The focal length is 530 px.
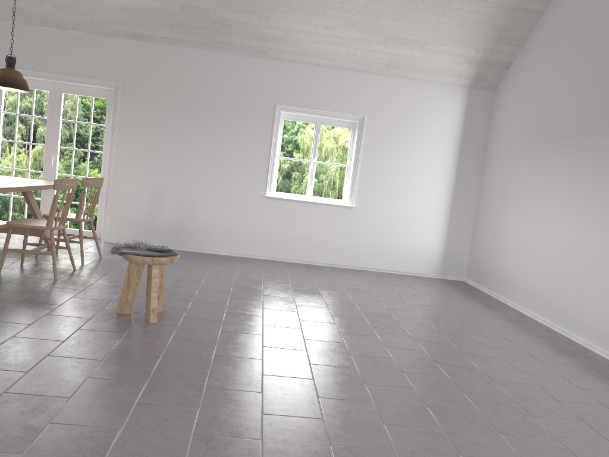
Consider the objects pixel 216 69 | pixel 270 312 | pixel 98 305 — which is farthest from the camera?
pixel 216 69

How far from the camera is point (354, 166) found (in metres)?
7.17

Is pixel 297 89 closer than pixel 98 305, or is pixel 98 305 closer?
pixel 98 305

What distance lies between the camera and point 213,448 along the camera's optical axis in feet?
7.26

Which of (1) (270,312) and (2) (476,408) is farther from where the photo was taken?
(1) (270,312)

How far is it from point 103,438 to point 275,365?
4.11ft

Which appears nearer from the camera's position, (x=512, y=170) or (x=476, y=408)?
(x=476, y=408)

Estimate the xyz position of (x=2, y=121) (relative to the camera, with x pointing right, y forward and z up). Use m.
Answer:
(-3.98, 6.94, 1.41)

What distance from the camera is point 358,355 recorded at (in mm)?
3645

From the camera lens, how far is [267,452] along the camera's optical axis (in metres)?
2.23

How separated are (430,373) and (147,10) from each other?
5331 millimetres

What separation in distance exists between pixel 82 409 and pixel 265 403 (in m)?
0.87

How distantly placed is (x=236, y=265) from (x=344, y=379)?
11.4 feet

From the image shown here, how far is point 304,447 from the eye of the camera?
2313mm

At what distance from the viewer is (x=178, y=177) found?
22.9 ft

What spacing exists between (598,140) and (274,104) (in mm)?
3860

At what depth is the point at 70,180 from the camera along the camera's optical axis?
4.75 meters

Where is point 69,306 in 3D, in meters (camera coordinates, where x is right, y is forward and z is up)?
(-1.76, 3.94, -0.58)

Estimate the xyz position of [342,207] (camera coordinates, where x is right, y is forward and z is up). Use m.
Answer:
(0.52, 7.19, 0.29)

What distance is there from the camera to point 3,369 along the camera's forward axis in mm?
2726

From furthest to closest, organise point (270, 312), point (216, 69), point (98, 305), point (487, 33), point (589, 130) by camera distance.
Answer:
1. point (216, 69)
2. point (487, 33)
3. point (589, 130)
4. point (270, 312)
5. point (98, 305)

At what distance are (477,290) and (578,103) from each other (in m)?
2.63

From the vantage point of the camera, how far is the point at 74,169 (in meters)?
7.08
